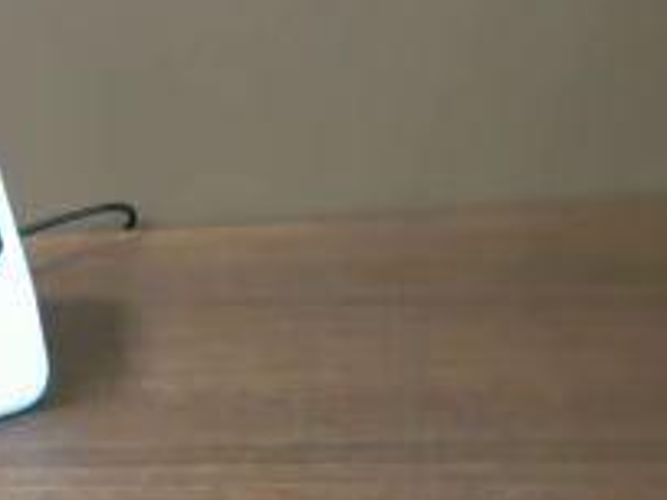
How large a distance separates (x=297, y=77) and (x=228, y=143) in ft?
0.183

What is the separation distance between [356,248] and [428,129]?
7.8cm

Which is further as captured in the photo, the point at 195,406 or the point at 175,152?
the point at 175,152

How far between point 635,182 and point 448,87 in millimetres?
122

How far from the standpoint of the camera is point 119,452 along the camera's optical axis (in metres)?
0.435

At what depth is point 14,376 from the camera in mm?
455

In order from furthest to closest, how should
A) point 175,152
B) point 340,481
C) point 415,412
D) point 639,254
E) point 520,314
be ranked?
point 175,152
point 639,254
point 520,314
point 415,412
point 340,481

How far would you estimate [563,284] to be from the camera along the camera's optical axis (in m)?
0.544

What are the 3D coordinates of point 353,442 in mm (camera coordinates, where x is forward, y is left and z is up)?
(436, -7, -78)

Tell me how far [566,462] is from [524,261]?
0.166 metres

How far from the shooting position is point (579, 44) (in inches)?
22.96

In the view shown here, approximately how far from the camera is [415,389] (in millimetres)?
468

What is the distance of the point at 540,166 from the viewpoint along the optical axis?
61.6 cm

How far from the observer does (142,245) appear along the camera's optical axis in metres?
0.614

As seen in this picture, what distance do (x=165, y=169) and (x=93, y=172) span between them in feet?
0.141

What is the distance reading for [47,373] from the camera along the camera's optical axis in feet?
1.527

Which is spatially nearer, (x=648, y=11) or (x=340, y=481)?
(x=340, y=481)

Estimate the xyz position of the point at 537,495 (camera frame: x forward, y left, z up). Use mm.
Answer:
(402, -74, -90)

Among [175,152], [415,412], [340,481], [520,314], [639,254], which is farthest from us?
[175,152]

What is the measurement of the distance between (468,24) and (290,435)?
0.255 m

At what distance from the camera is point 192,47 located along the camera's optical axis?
1.910ft

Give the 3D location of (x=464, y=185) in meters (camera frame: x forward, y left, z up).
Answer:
(0.621, -0.074, 0.037)
